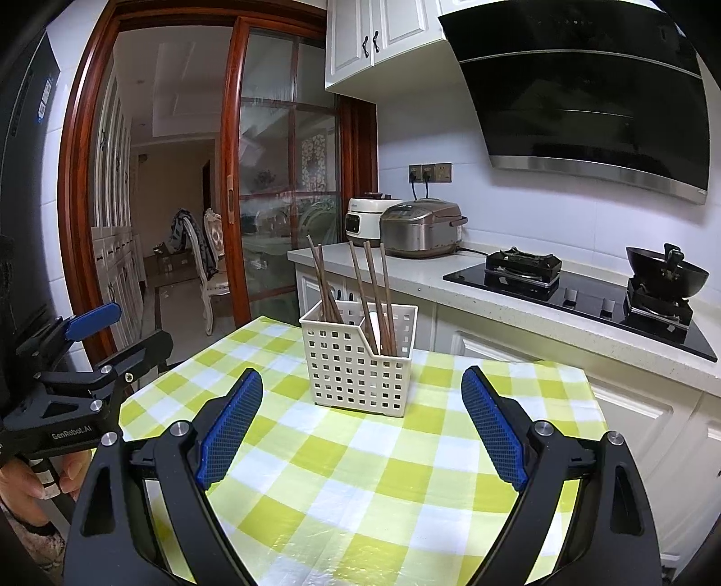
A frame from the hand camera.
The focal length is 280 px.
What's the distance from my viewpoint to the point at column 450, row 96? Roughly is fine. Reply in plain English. It's about 101 centimeters away.
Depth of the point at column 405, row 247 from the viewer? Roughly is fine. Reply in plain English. Roughly 97 centimeters.
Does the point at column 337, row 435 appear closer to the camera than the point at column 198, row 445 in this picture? no
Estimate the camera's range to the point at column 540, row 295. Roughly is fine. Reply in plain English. 58 centimeters or so.
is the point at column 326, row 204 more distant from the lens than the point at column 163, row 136 no
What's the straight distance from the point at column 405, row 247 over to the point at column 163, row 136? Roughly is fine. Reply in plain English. That's roughly 472 centimeters.
